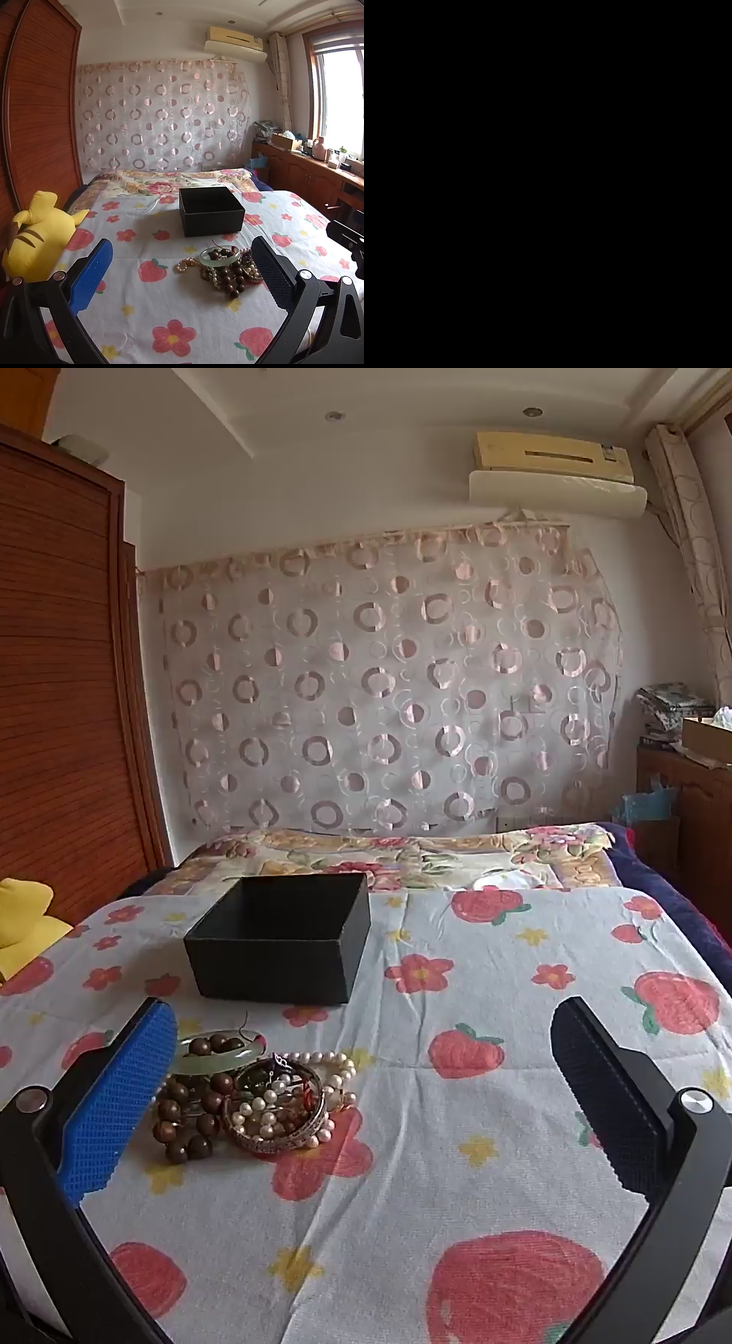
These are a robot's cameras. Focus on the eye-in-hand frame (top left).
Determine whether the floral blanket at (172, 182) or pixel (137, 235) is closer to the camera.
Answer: Pixel (137, 235)
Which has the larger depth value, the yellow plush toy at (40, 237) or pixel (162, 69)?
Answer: Pixel (162, 69)
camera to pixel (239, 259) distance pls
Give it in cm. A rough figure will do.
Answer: 25 cm
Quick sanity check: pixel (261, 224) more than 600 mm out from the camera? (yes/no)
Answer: No
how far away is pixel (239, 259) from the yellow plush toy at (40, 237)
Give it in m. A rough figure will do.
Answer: 0.63 m
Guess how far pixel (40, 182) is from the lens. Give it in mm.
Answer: 706 mm
